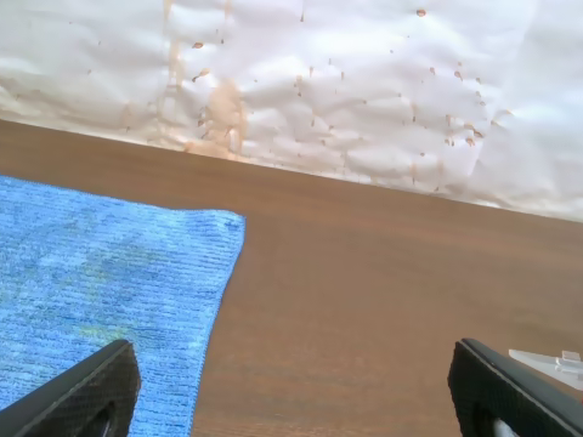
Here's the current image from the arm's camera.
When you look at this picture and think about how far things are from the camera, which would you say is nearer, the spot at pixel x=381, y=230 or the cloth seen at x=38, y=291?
The cloth seen at x=38, y=291.
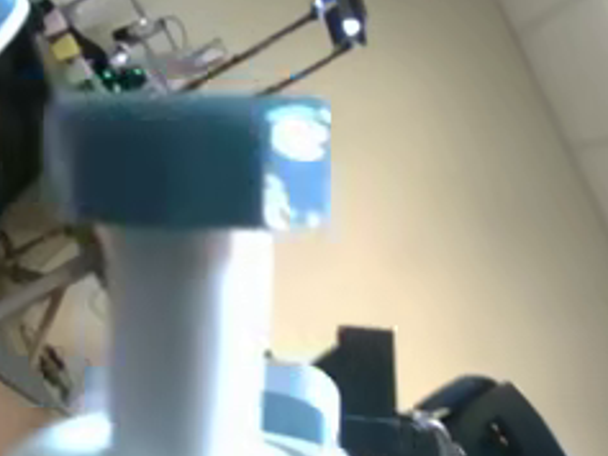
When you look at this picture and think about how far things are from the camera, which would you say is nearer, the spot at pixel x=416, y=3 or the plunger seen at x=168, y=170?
The plunger seen at x=168, y=170.
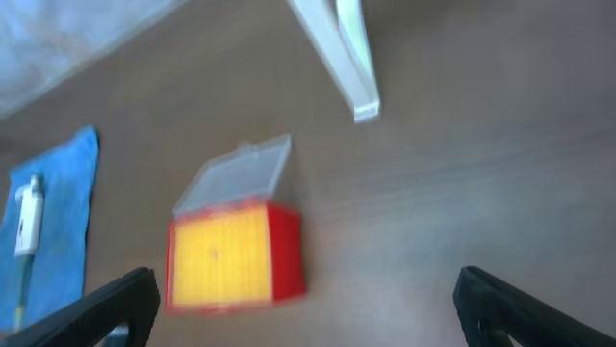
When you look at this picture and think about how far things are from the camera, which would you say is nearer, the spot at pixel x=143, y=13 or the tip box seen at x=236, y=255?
The tip box seen at x=236, y=255.
